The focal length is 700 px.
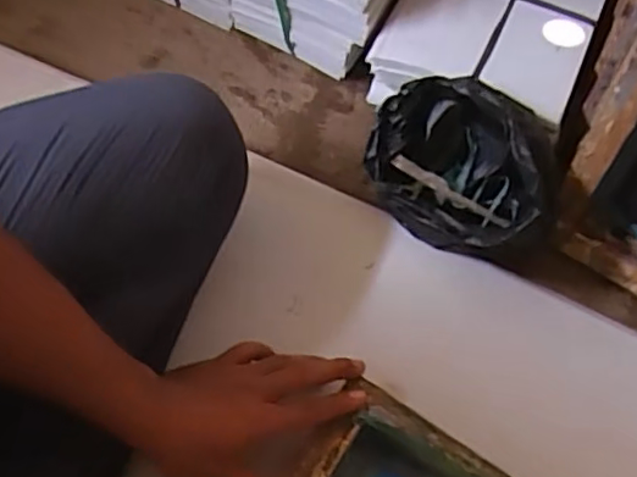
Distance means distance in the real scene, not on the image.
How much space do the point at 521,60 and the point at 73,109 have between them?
16.45 inches

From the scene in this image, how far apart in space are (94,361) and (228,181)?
0.154m

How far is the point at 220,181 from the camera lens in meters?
0.510

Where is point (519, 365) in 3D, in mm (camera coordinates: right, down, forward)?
(179, 113, 619)

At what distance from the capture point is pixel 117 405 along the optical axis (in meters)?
0.476

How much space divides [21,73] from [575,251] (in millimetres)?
603

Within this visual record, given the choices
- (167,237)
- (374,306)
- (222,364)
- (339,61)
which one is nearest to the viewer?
(167,237)

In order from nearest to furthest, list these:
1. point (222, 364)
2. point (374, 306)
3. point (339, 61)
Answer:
point (222, 364) < point (374, 306) < point (339, 61)

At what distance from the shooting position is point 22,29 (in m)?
0.818

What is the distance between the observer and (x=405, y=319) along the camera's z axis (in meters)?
0.641

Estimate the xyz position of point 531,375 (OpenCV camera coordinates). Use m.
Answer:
(0.189, 0.121, 0.615)

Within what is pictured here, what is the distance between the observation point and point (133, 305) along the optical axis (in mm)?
511

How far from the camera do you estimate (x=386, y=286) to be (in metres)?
0.650

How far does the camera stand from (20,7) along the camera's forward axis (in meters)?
0.827

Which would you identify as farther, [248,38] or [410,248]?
[248,38]

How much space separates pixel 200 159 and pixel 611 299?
1.376ft

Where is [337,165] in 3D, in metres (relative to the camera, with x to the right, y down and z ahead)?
(0.020, -0.078, 0.737)

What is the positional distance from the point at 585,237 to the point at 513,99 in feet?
0.489

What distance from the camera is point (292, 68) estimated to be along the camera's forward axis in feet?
2.612

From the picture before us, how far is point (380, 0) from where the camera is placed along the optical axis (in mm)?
697

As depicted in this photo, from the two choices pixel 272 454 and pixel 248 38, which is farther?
pixel 248 38

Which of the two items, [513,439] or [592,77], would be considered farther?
[592,77]

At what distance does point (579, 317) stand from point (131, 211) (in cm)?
39.8
